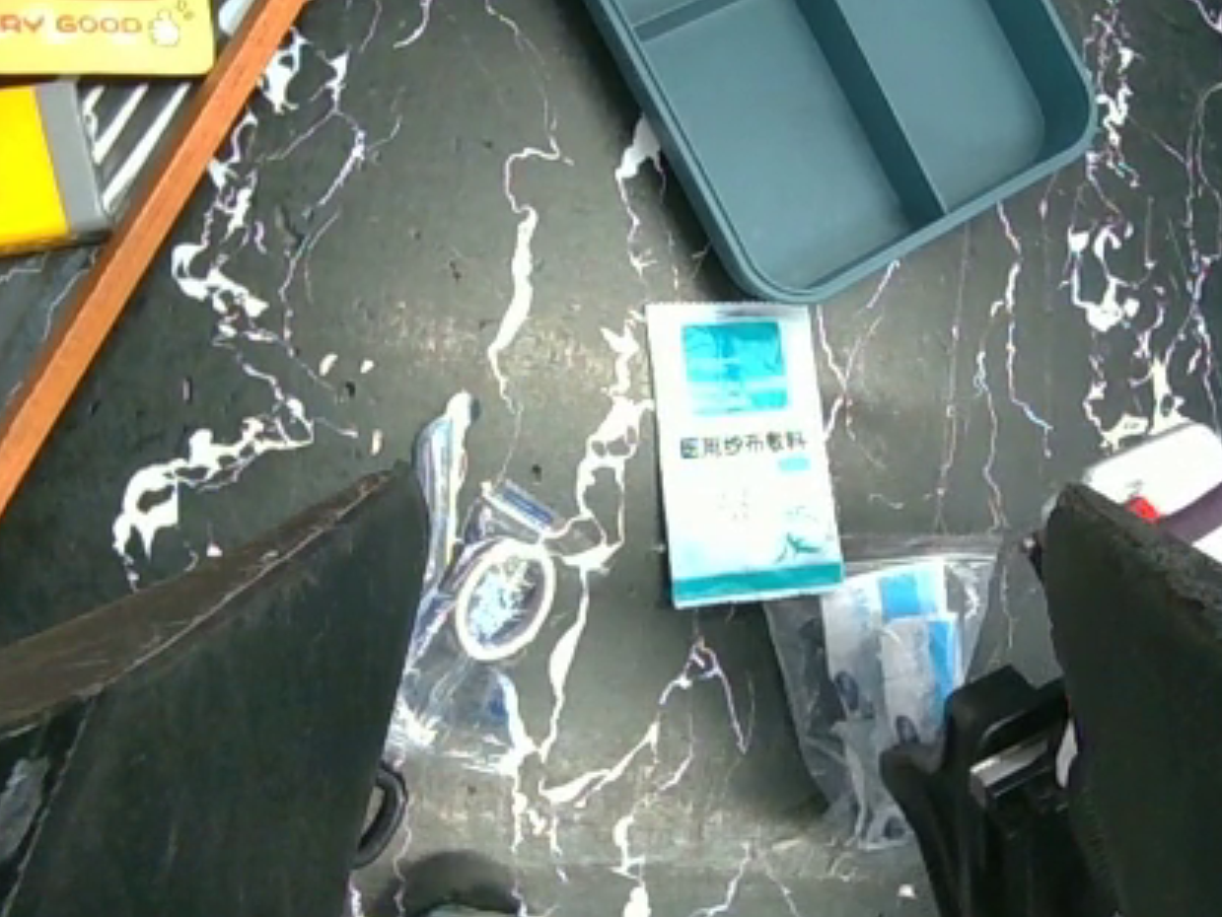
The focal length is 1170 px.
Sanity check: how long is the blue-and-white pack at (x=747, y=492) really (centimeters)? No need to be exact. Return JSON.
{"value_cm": 10}

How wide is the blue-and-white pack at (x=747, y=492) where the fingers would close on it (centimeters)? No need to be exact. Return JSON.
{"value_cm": 6}

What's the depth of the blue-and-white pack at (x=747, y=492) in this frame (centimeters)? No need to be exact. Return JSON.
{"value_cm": 40}

